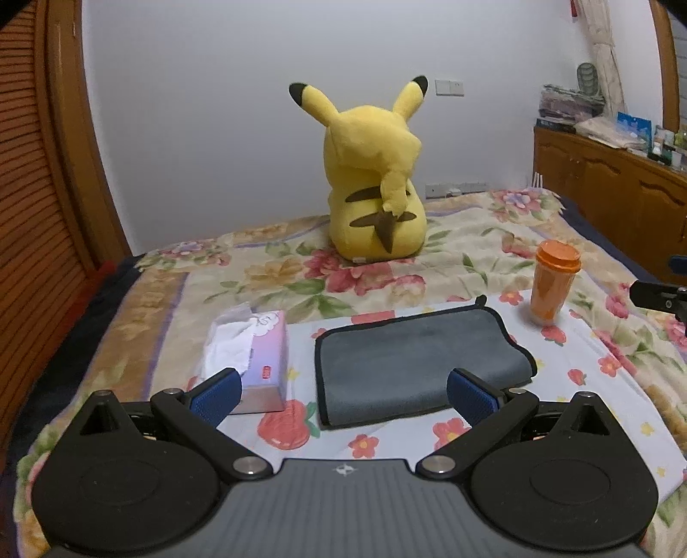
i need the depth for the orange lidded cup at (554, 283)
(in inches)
16.7 in.
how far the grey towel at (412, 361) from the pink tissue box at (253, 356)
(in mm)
214 mm.
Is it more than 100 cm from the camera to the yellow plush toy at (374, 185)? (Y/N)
N.
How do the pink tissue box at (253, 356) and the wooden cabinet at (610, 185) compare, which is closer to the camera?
The pink tissue box.
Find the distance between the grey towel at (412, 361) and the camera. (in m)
0.431 m.
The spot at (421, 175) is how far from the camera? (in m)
1.644 m.
